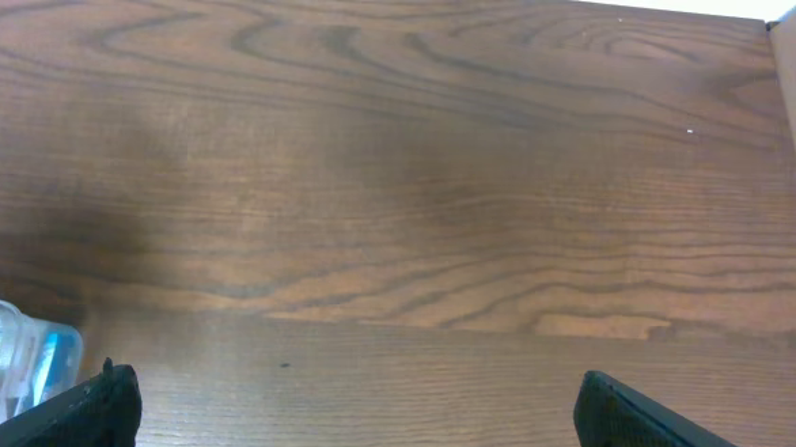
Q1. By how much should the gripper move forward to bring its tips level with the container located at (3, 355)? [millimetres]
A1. The container located at (3, 355) is 146 mm ahead.

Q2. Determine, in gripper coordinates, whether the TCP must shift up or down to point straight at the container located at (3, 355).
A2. Move the gripper down.

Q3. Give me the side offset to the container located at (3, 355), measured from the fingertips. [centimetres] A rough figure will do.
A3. I'd say 22 cm to the left.

